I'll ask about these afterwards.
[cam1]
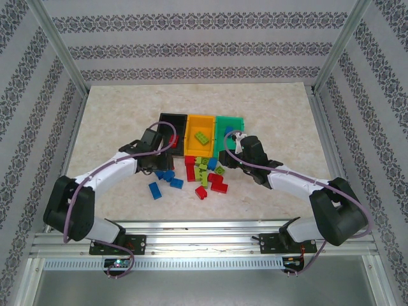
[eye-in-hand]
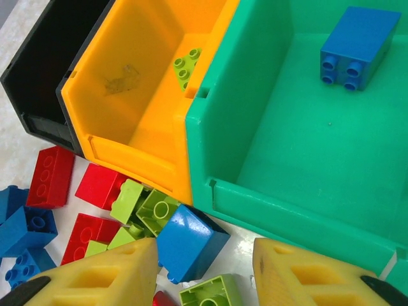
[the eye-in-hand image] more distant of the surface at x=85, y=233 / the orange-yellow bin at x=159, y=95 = the orange-yellow bin at x=159, y=95
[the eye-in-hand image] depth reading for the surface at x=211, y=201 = 0.152 meters
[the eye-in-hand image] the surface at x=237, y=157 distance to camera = 0.178 meters
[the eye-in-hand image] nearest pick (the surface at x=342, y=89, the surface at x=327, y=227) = the surface at x=327, y=227
